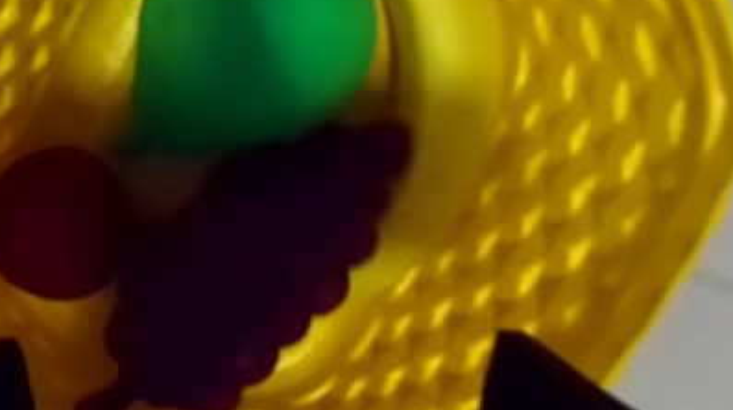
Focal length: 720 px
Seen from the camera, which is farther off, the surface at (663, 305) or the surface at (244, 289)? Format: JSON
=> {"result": "surface at (244, 289)"}
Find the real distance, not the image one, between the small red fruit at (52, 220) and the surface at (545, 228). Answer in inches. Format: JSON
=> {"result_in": 6}
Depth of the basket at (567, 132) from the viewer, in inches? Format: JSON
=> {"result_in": 8}
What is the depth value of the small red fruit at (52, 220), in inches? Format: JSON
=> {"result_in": 7}
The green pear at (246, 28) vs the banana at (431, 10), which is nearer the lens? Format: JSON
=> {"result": "green pear"}
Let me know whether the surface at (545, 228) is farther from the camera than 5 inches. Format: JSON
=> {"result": true}
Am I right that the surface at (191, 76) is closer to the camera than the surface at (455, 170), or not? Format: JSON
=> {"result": true}
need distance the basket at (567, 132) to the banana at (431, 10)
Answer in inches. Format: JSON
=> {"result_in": 2}
